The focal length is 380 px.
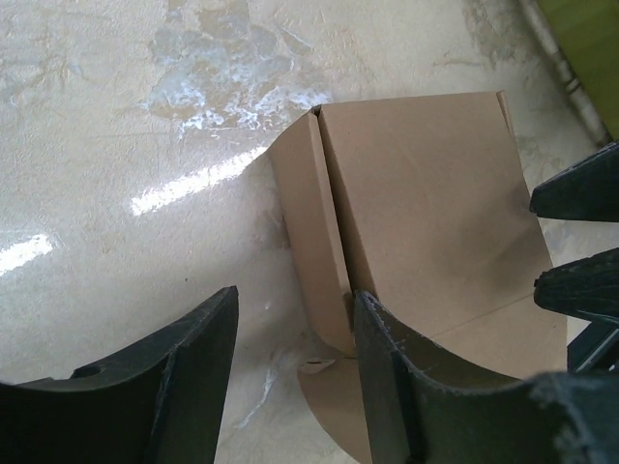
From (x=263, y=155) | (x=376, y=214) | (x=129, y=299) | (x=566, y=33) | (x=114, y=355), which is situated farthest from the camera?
(x=566, y=33)

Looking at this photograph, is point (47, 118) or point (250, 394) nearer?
point (47, 118)

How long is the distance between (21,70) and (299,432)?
218 mm

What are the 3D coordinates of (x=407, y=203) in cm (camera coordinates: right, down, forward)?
(3.8, -1.3, 15.5)

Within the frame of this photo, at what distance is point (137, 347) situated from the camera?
87 mm

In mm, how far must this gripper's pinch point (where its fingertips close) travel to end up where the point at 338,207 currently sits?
39

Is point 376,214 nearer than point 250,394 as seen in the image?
Yes

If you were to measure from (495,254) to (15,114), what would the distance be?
0.22 meters

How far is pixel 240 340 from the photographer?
0.633 feet

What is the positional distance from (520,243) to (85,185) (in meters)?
0.20

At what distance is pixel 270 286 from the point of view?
0.20 meters

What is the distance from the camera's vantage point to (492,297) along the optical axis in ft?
0.54

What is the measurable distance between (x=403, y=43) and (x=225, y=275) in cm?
18.5

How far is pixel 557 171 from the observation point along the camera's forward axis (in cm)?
29.7

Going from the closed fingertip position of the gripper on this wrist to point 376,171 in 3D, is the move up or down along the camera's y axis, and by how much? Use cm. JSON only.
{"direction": "up", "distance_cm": 5.0}

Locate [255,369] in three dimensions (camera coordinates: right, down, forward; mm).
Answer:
(-31, 70, 195)

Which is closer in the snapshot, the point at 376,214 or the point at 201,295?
the point at 376,214

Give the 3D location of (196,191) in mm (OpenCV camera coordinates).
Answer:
(-59, -22, 188)

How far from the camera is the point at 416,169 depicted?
0.16m

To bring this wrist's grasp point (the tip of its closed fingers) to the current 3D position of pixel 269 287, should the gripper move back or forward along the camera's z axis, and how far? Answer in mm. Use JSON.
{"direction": "forward", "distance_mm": 52}

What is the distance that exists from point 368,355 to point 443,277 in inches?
2.47

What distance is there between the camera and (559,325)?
181 millimetres

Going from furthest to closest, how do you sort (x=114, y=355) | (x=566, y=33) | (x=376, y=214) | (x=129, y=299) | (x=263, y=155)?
(x=566, y=33) → (x=263, y=155) → (x=129, y=299) → (x=376, y=214) → (x=114, y=355)

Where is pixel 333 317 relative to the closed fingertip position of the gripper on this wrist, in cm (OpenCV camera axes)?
(1.6, 1.1, 1.4)

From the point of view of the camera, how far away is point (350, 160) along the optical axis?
0.489 ft

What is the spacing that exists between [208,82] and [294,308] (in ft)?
0.42

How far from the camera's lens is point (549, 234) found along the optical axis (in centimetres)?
29.0
